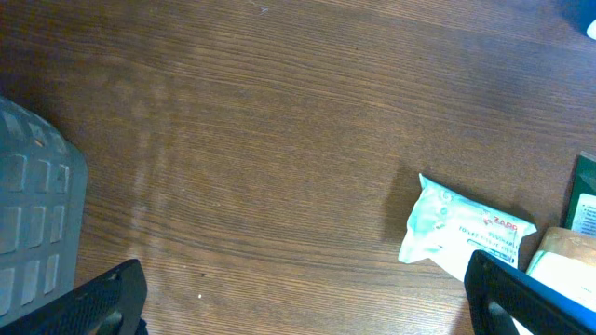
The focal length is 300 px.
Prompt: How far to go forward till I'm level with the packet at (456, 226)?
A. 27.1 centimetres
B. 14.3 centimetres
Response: B. 14.3 centimetres

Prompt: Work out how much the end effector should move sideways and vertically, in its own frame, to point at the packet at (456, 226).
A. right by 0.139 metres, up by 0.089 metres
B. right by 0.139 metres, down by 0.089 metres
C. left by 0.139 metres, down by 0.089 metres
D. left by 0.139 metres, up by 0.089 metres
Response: B. right by 0.139 metres, down by 0.089 metres

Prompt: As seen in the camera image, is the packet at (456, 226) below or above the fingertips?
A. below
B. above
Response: B. above

